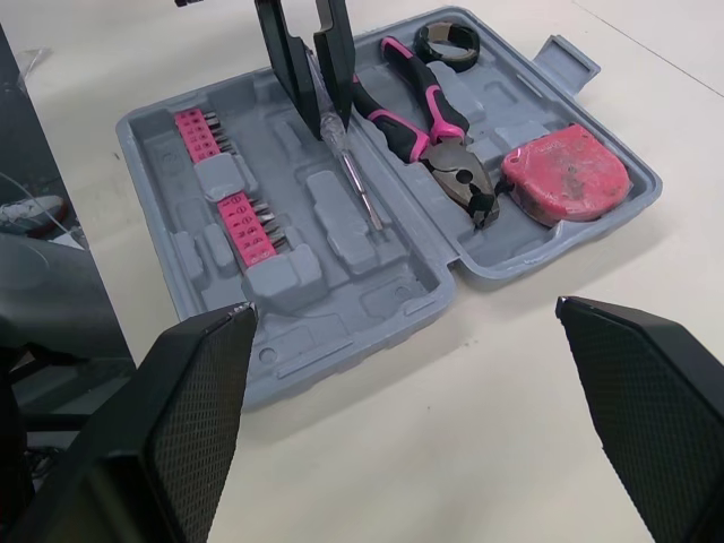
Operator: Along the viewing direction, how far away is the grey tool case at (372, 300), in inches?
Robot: Roughly 8.4in.
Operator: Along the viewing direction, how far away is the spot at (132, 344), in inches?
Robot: Roughly 8.5in.
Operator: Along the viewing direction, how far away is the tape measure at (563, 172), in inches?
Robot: Roughly 9.1in.
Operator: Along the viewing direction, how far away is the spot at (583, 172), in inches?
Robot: Roughly 9.1in.
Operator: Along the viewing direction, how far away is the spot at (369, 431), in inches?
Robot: Roughly 7.5in.
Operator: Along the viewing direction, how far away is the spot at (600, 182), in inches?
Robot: Roughly 8.9in.
